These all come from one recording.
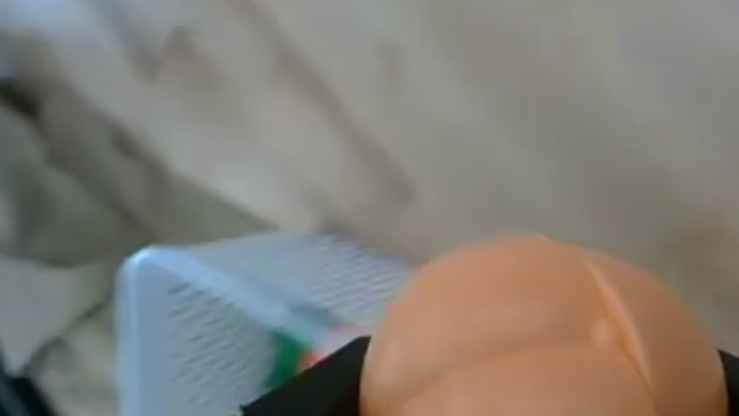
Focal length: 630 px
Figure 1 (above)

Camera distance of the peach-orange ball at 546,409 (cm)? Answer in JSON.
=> {"estimate_cm": 7.1}
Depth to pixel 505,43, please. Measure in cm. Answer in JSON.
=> {"estimate_cm": 23.8}
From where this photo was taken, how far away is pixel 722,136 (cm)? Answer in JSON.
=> {"estimate_cm": 19.3}
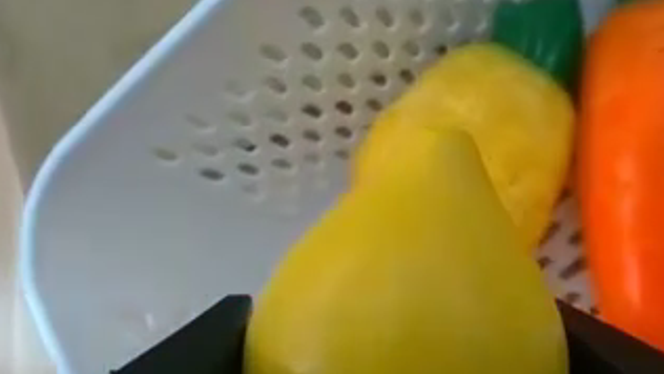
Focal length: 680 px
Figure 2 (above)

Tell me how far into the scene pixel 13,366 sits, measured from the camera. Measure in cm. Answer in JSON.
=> {"estimate_cm": 24.9}
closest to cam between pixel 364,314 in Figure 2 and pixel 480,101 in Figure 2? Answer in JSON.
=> {"estimate": "pixel 364,314 in Figure 2"}
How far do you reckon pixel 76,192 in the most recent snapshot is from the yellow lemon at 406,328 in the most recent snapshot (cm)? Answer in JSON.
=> {"estimate_cm": 8.8}
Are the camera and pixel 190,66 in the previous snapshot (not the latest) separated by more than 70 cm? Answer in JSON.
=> {"estimate": false}
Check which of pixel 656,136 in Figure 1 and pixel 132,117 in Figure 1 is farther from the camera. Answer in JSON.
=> {"estimate": "pixel 132,117 in Figure 1"}
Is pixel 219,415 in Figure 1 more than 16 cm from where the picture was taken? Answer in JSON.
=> {"estimate": true}
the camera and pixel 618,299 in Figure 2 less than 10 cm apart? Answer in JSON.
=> {"estimate": false}
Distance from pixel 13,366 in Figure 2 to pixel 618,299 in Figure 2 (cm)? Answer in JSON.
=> {"estimate_cm": 21.2}
